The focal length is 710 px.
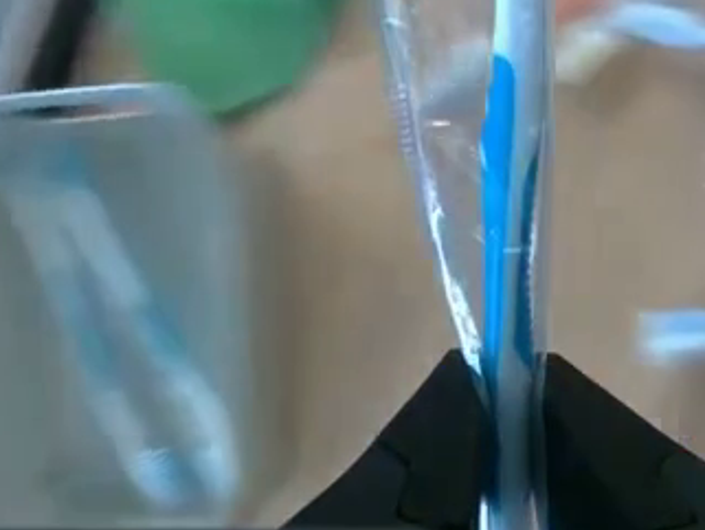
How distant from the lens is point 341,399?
334 millimetres

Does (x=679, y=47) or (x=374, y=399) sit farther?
(x=374, y=399)

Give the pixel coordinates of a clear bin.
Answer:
(60, 313)

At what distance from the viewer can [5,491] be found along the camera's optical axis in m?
0.340

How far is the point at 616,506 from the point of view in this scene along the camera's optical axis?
0.060 metres

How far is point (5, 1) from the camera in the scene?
4.810ft

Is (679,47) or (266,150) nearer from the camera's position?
(679,47)

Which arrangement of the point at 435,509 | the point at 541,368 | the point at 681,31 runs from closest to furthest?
1. the point at 435,509
2. the point at 541,368
3. the point at 681,31

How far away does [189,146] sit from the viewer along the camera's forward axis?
309 mm

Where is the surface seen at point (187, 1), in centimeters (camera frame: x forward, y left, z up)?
(34.4, 7.6, 12.3)

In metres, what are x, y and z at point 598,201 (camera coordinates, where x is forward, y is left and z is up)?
(0.299, -0.107, 0.028)

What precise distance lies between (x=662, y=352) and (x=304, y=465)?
171mm

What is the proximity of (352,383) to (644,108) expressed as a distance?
17.9 centimetres

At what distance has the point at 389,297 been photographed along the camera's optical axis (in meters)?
0.328

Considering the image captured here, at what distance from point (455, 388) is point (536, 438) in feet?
0.039

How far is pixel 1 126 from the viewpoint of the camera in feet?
1.024

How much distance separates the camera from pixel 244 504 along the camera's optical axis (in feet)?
0.972

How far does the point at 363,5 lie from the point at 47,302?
203mm
